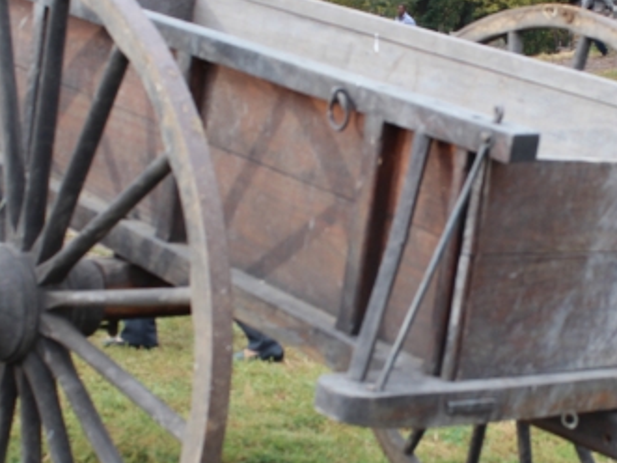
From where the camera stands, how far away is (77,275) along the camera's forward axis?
131 inches

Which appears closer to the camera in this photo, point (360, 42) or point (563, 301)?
point (563, 301)

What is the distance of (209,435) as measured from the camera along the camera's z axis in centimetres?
257

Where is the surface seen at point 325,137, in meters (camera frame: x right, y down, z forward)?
(0.04, -0.20, 2.72)

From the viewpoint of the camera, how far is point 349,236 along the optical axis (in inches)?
105

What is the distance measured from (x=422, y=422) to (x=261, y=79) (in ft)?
2.89

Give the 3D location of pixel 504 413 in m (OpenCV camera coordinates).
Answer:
(0.38, 0.35, 2.48)

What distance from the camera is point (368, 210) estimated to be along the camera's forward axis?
2.58 metres

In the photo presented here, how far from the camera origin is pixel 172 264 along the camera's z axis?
3.06 metres

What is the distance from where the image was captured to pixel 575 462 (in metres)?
4.78

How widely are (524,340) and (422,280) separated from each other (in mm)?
253

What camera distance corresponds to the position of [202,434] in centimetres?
258

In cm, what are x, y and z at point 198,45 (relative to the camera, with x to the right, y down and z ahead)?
(-24, -42, 297)

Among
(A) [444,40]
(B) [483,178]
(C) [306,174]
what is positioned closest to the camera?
(B) [483,178]

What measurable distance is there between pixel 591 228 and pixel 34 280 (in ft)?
4.54

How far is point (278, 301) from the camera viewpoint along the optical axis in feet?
9.32

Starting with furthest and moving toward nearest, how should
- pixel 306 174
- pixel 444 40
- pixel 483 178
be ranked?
1. pixel 444 40
2. pixel 306 174
3. pixel 483 178

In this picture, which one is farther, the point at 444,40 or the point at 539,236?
the point at 444,40

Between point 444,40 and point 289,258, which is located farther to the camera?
point 444,40

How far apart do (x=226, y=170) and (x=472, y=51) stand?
3.75 ft

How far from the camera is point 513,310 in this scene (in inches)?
99.2

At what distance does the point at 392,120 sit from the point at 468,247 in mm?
291

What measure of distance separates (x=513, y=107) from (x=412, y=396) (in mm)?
1639
